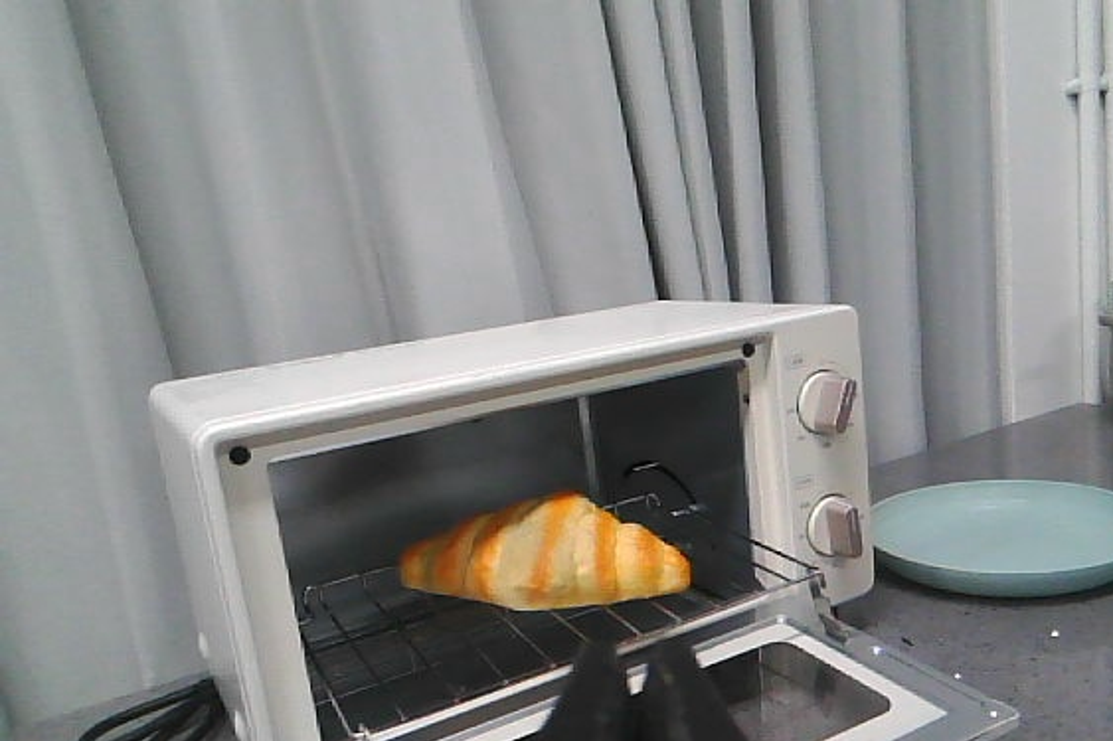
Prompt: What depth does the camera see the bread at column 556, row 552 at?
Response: Close to 0.486 metres.

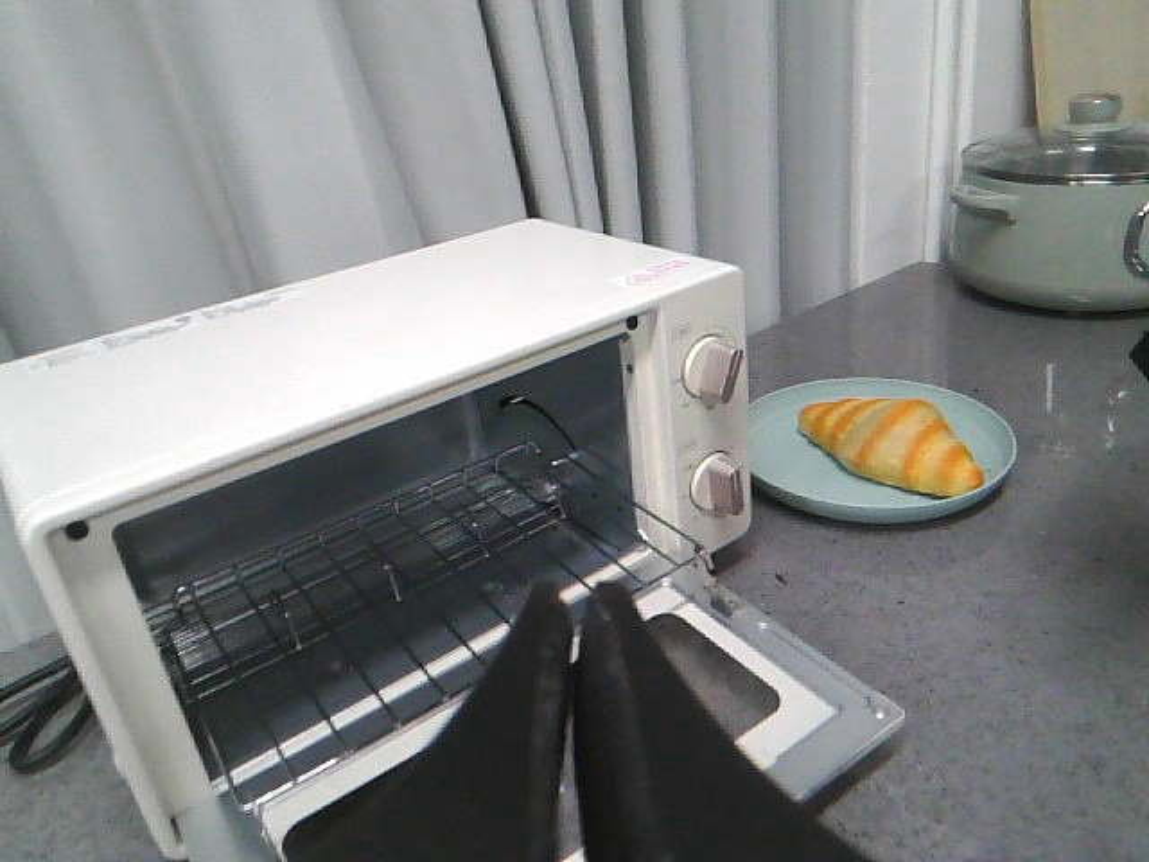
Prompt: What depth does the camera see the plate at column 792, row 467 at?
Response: Close to 0.670 metres.

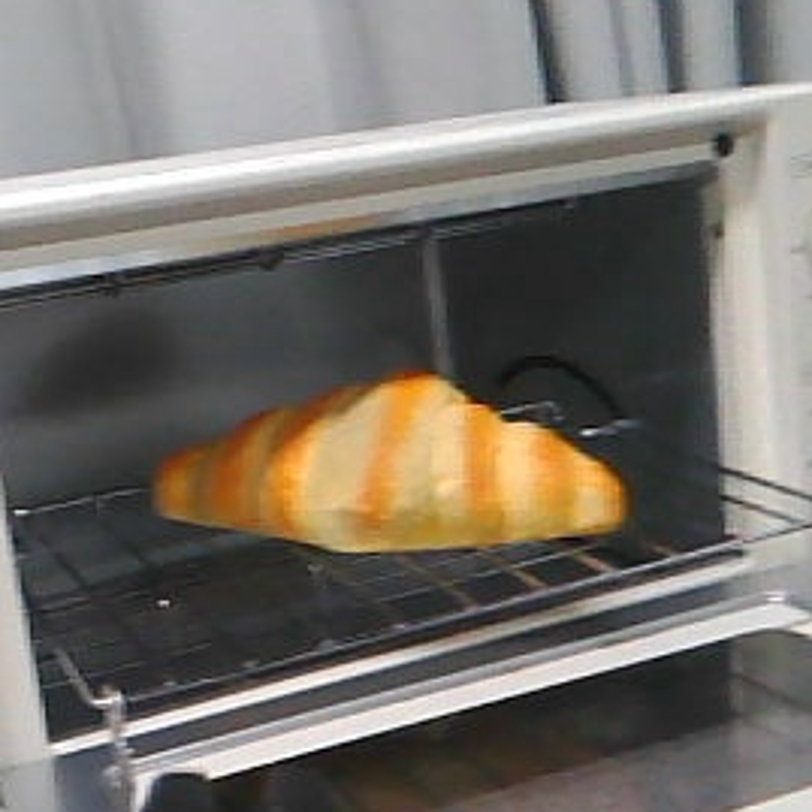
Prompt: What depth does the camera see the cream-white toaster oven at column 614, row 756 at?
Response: Close to 0.485 metres.

